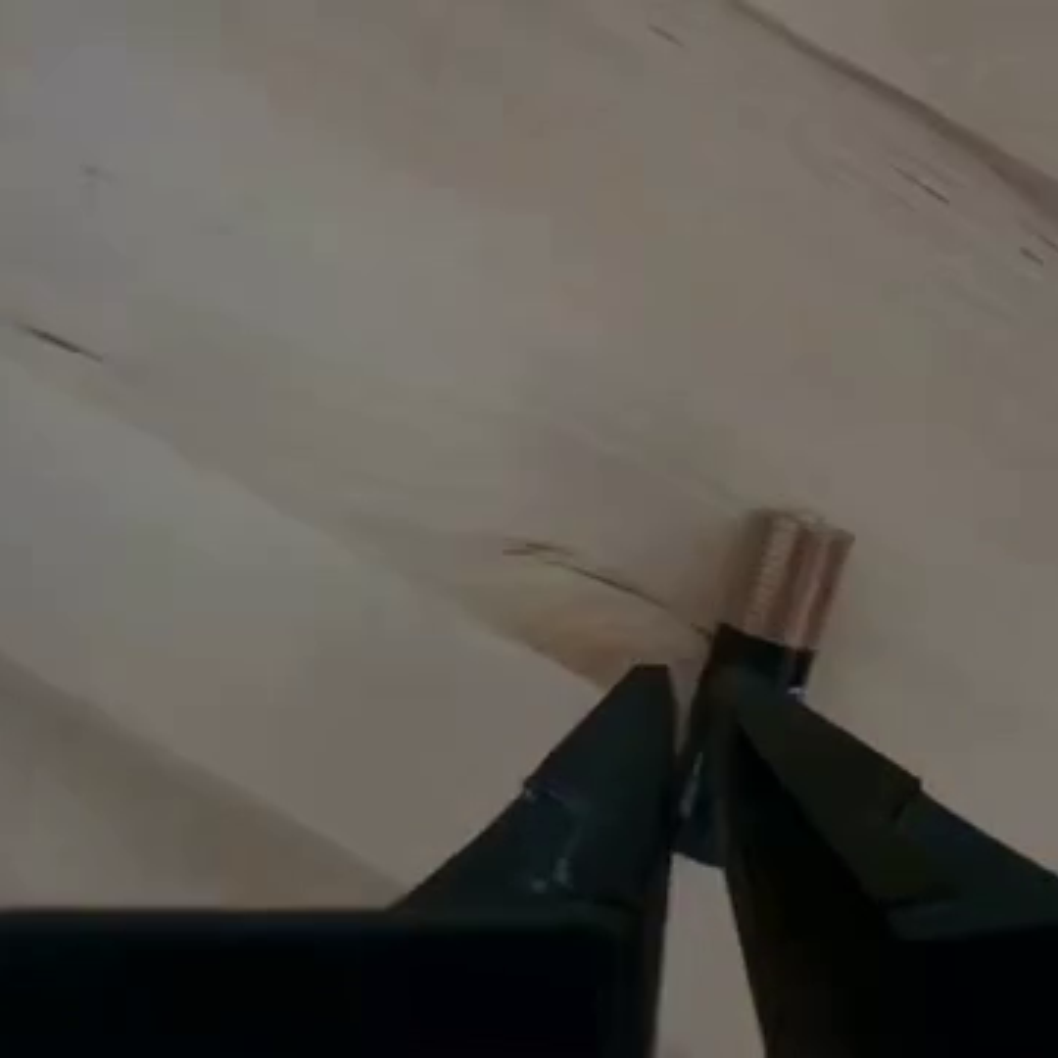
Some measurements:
The copper-topped battery @ (789, 568) — how wide is it in reality? ~1.4 centimetres.
